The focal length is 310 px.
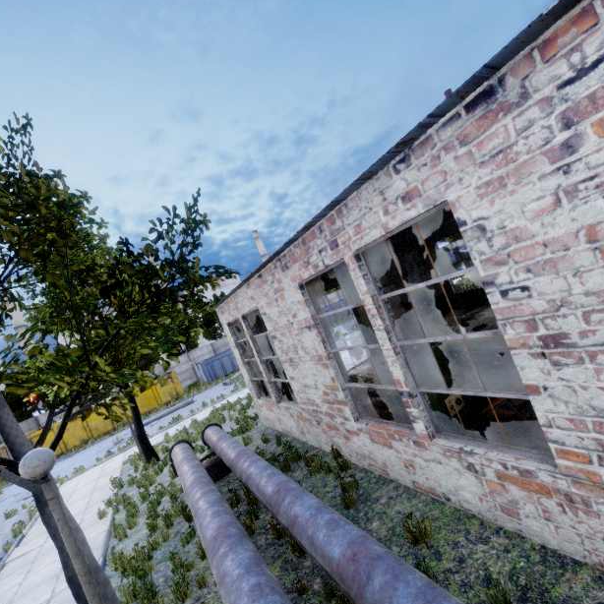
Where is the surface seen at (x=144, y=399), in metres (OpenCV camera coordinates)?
(-13.94, 8.67, 27.93)

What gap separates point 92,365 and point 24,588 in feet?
25.0

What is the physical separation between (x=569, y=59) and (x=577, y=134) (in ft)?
1.70

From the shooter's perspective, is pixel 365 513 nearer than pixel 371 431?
Yes

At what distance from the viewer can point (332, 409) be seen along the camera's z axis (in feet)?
23.7

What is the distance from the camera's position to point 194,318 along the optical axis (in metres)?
41.1

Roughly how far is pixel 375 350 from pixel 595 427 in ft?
43.0

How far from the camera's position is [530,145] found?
260 cm

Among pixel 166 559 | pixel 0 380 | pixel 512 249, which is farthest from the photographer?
pixel 166 559

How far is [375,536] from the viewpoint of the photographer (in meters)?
4.94

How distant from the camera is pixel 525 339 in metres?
3.15

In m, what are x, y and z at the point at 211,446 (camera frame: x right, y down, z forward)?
(-2.57, 4.13, 9.01)

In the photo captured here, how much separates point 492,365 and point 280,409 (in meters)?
6.53

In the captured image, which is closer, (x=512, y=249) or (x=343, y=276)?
(x=512, y=249)

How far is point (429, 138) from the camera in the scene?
129 inches

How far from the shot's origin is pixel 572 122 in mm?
2353

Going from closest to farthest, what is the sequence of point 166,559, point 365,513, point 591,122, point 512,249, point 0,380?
1. point 591,122
2. point 512,249
3. point 0,380
4. point 365,513
5. point 166,559

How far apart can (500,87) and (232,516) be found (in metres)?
6.29

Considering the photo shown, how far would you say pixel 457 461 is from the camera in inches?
177

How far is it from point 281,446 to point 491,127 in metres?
9.54

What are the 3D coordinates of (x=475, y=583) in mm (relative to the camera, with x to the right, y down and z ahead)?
(2054, 3336, 3673)

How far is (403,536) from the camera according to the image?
15.5 feet

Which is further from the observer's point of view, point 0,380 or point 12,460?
point 12,460
